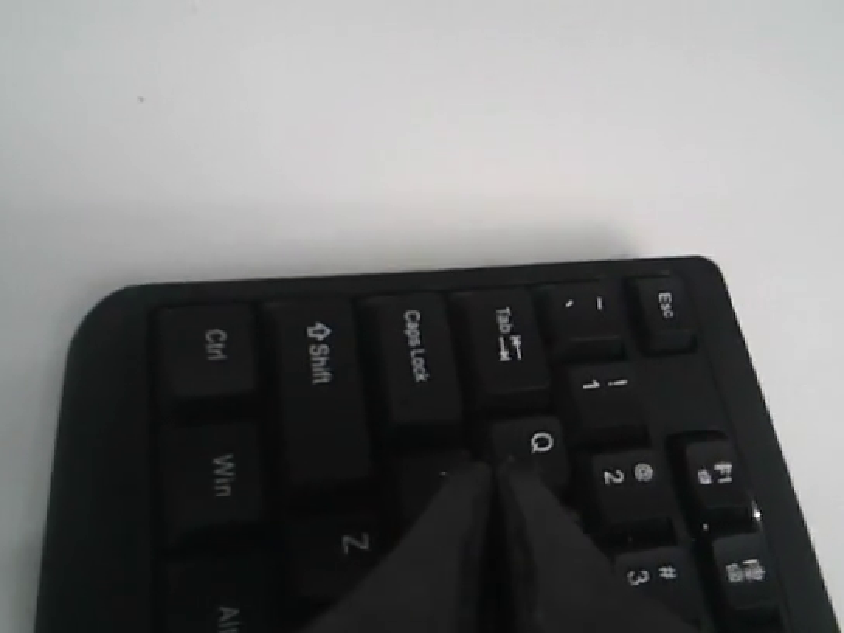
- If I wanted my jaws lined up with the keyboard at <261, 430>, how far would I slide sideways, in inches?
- 1.6 in to the left.
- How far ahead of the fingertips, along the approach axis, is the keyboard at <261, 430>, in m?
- 0.023 m.
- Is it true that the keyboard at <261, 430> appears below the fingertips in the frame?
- No.
